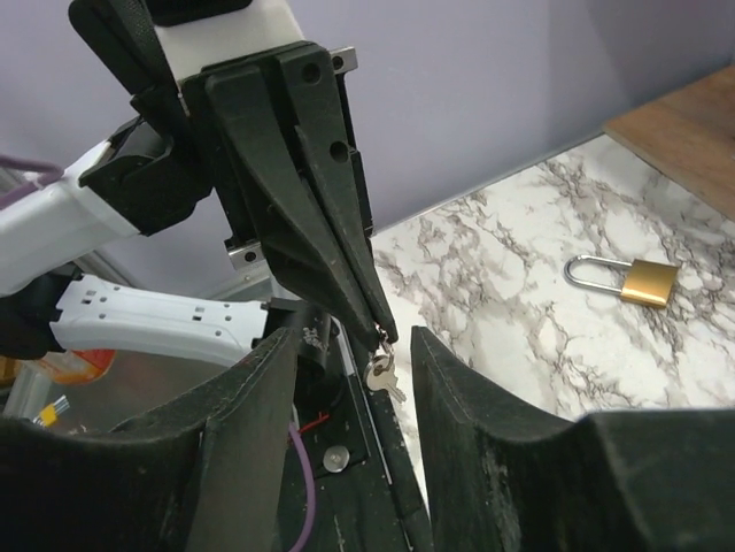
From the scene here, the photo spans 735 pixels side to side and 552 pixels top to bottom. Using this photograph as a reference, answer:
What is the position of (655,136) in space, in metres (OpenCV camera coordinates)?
(0.407, -0.203, 0.638)

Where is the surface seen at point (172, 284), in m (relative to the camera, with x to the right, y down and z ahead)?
(-0.330, 0.010, 0.751)

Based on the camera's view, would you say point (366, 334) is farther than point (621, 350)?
No

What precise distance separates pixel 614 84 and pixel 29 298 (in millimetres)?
825

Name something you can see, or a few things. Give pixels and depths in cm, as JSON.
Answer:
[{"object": "small silvery key", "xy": [380, 373], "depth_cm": 18.4}, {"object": "brass padlock", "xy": [649, 282], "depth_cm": 49.2}]

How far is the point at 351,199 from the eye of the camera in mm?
188

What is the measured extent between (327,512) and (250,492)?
42.9cm

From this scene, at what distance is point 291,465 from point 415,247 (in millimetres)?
342

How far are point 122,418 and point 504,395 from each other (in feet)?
2.269

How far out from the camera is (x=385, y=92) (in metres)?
0.622

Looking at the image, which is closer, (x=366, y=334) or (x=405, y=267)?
(x=366, y=334)

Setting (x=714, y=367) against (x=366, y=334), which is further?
(x=714, y=367)

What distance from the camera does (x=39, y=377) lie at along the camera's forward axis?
76.5cm

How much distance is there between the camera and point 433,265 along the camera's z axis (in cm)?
63.8

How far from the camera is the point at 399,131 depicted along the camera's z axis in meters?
0.668

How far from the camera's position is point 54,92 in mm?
515

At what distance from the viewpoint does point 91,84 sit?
0.519m

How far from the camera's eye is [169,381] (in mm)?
655
